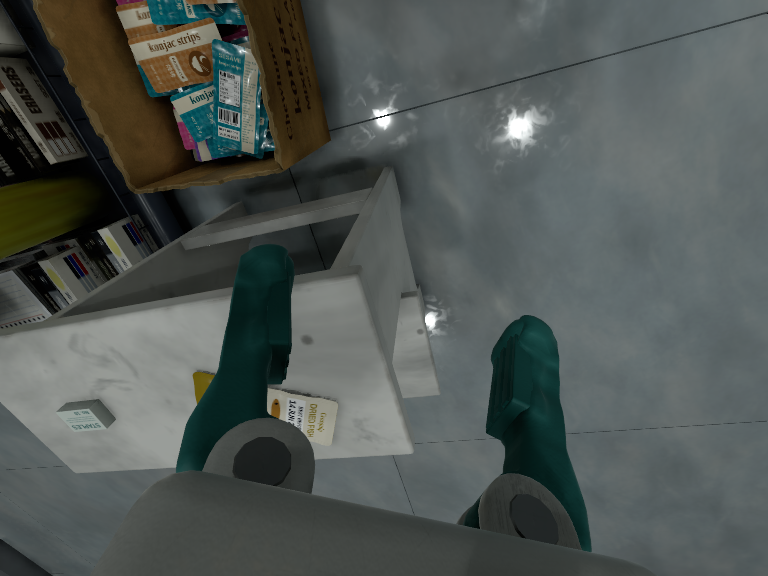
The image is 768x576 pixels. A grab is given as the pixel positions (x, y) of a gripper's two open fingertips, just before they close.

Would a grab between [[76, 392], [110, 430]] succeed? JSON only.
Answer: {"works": true}

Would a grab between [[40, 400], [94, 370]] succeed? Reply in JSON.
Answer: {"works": false, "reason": "misses"}

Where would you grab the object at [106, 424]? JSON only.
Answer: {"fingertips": [[72, 393], [105, 430]]}

